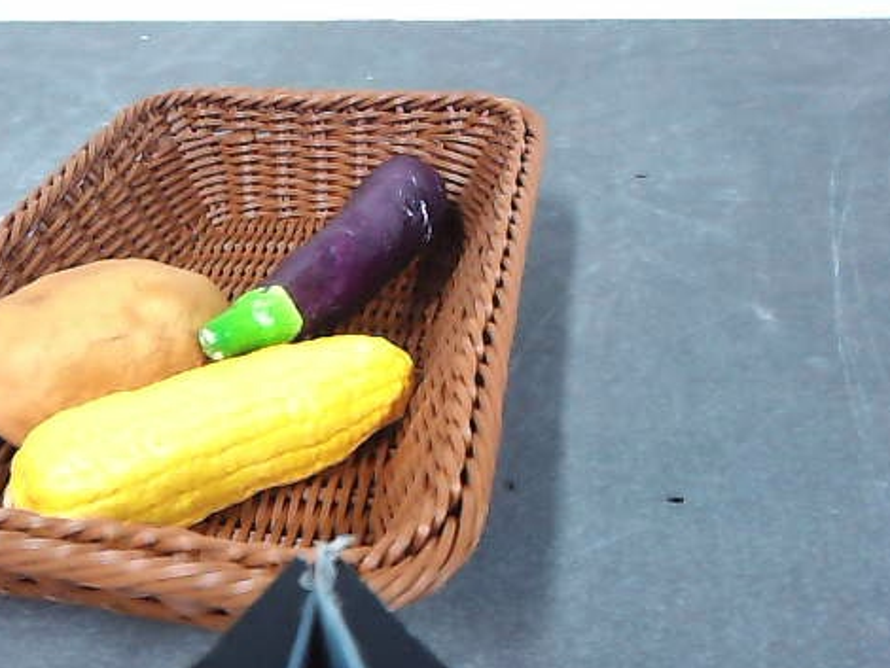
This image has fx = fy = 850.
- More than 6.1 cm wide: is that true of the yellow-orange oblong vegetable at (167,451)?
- no
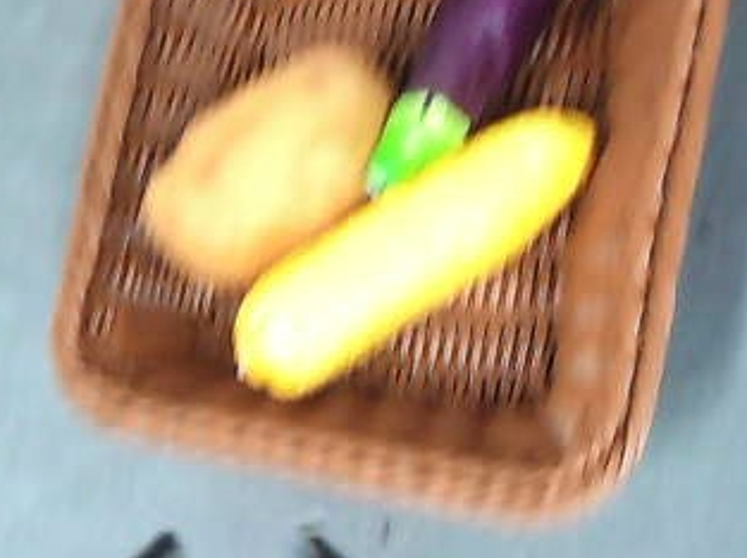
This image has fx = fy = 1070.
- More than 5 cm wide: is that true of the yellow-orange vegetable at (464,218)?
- no
